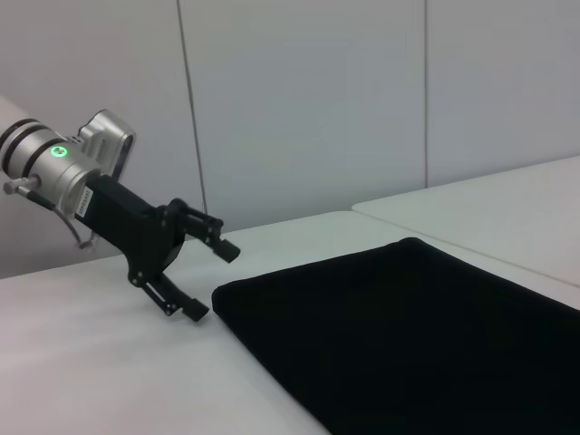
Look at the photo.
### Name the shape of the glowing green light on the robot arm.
Round

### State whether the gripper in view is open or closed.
The gripper is open, with its two fingers spread apart.

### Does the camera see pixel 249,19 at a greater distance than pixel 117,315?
Yes.

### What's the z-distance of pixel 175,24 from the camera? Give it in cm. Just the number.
78.5

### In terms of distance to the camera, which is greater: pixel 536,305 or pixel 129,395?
pixel 536,305

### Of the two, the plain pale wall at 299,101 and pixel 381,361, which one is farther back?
plain pale wall at 299,101

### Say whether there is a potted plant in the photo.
No, there isn't.

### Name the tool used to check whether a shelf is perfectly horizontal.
A spirit level

